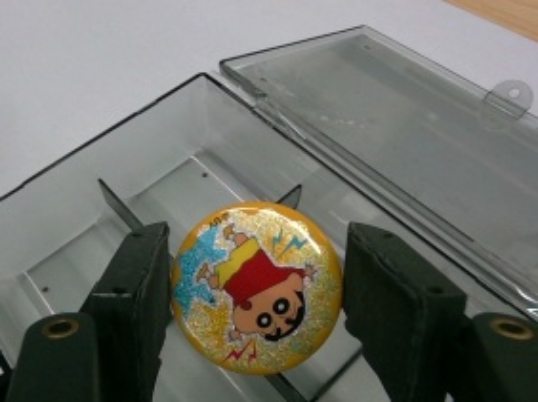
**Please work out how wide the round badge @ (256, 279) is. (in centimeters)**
About 3.8 cm.

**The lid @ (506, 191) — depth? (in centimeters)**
About 18.2 cm.

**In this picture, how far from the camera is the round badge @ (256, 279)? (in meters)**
About 0.089 m.

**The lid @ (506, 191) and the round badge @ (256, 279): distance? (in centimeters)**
About 15.4 cm.

